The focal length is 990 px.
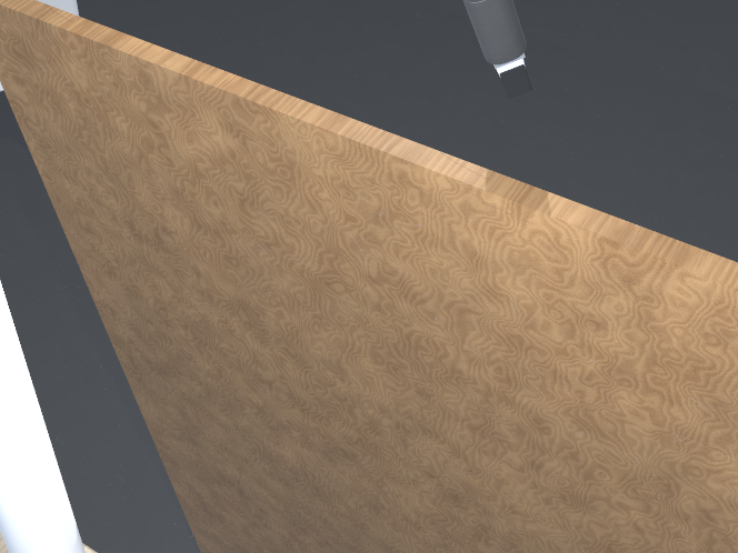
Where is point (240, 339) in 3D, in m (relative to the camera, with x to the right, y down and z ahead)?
(-0.137, 0.067, 1.065)

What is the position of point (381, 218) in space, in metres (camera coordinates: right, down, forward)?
(0.010, -0.045, 0.773)

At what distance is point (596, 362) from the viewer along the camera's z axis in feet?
2.446

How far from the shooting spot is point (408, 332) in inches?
34.11

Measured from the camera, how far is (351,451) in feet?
3.614

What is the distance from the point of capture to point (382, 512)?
3.838 ft

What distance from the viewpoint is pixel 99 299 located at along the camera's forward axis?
3.968 ft

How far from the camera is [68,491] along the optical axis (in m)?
1.957

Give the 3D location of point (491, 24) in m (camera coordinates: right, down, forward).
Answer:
(0.081, -0.165, 0.648)

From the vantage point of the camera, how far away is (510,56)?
67.6 cm

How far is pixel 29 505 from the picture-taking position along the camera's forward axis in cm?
58.6

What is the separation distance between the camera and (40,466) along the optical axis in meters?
0.574
